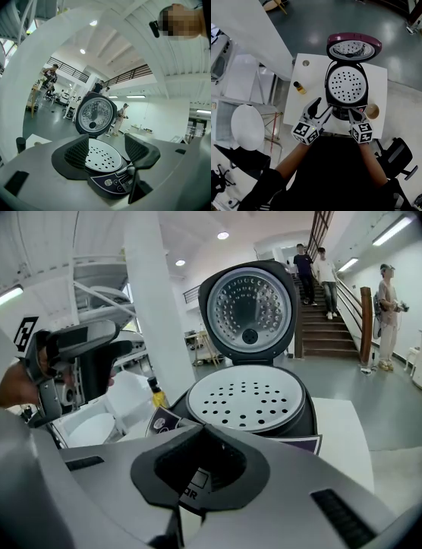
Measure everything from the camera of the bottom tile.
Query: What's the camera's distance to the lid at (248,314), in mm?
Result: 286
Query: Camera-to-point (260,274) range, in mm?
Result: 199
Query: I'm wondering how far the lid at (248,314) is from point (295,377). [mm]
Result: 209
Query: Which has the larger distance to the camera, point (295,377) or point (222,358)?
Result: point (222,358)
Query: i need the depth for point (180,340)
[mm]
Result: 846
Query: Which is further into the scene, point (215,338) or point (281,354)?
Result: point (281,354)
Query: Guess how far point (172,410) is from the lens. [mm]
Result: 216
